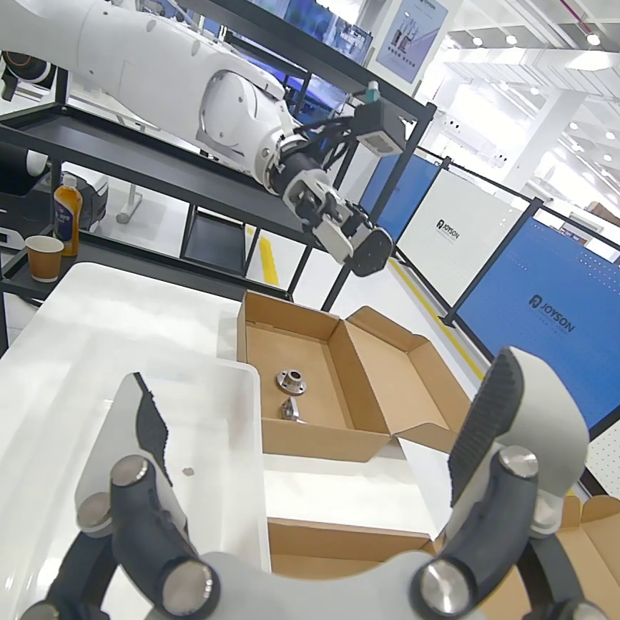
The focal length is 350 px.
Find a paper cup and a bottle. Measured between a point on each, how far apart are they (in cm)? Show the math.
Paper cup: at (45, 252), depth ≈ 69.2 cm
Bottle: at (67, 199), depth ≈ 73.5 cm
Gap across the image ≈ 12.6 cm
Depth gap = 73.5 - 69.2 = 4.3 cm
Total distance = √(gap across the image² + depth gap²) = √(12.6² + 4.3²) = 13.3 cm
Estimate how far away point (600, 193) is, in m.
5.01
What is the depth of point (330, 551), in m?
0.38
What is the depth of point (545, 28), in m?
3.65
